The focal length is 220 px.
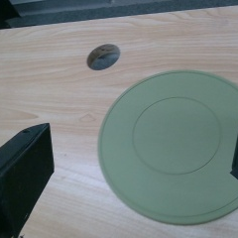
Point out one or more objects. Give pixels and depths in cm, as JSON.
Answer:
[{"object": "green plate", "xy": [177, 144], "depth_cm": 20.2}]

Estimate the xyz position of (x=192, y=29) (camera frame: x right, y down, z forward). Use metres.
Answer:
(0.096, -0.116, 0.275)

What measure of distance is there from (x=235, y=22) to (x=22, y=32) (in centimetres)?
35.8

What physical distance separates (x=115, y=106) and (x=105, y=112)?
0.047 feet

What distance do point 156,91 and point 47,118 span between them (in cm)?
14.1

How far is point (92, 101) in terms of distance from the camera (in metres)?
0.266

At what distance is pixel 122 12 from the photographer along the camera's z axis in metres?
1.345

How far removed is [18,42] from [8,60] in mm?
46

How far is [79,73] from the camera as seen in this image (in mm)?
299

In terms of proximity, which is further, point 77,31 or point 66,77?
point 77,31

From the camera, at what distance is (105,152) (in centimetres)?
22.1

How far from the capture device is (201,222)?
16.7cm

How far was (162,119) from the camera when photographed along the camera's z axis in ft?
0.722

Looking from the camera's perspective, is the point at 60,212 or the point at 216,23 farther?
the point at 216,23

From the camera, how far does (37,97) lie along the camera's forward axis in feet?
0.988

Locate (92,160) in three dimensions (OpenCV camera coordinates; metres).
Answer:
(-0.027, 0.043, 0.226)

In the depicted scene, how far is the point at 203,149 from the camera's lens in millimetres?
192

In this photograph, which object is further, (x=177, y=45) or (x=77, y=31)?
(x=77, y=31)
